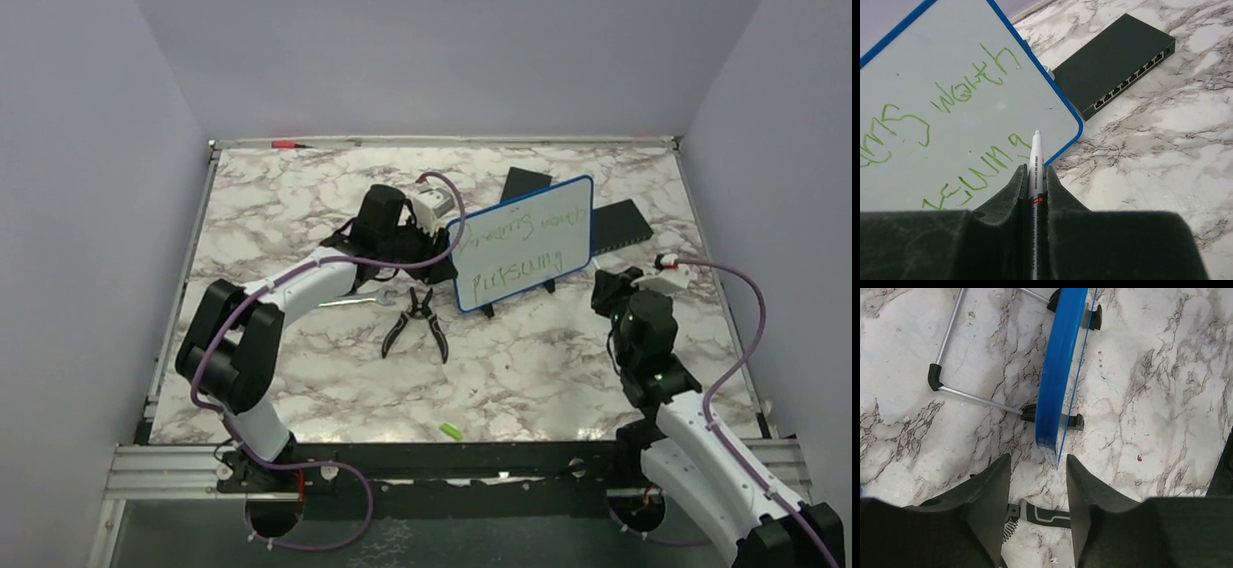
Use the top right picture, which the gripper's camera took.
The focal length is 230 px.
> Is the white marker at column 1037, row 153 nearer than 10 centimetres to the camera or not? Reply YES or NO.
NO
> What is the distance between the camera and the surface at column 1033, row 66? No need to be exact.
The depth of the surface at column 1033, row 66 is 24 centimetres.
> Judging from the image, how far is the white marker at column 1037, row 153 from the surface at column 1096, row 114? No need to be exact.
A straight line from the white marker at column 1037, row 153 to the surface at column 1096, row 114 would be 19 centimetres long.
